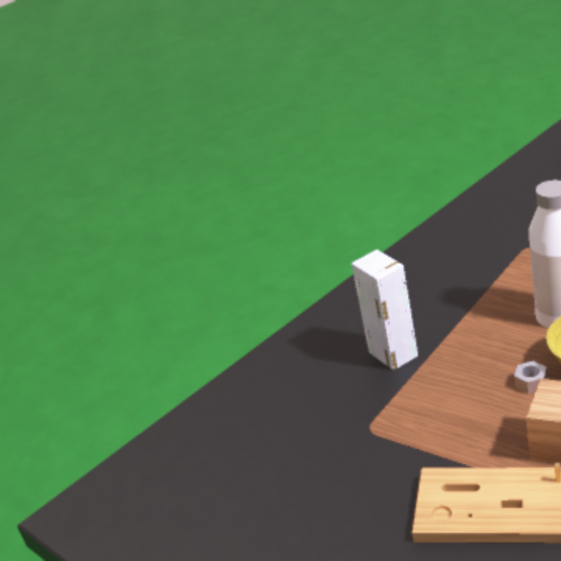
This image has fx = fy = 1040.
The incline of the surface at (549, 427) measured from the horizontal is 88°.
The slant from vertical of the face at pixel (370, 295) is 0°.
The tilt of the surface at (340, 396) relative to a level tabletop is 0°.
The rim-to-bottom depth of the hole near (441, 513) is 0.003 meters.
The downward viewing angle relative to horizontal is 32°.
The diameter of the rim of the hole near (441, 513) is 0.016 meters.
